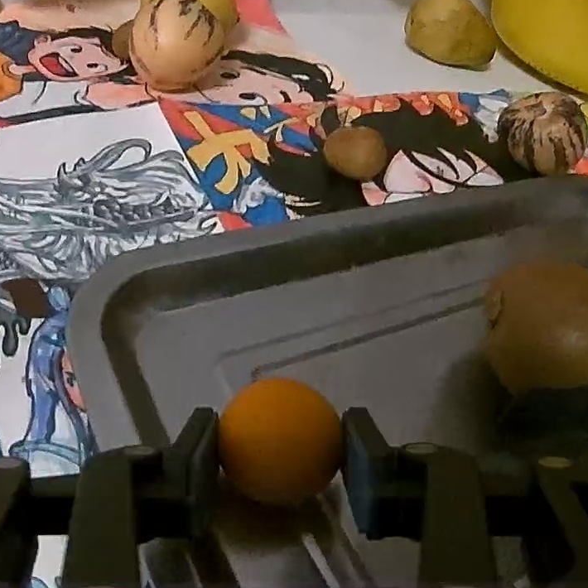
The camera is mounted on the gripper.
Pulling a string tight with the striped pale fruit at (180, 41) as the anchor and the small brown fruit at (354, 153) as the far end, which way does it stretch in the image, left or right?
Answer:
right
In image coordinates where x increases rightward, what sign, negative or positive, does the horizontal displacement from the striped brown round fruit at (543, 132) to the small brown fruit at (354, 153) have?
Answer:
negative
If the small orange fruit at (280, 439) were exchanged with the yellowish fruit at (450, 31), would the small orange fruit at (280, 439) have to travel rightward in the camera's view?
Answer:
yes
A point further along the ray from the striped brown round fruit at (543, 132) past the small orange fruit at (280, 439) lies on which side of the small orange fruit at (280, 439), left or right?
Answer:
left
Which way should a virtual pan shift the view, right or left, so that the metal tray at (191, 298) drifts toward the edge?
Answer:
right
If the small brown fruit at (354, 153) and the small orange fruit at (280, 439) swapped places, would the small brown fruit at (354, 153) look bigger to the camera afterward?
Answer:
yes
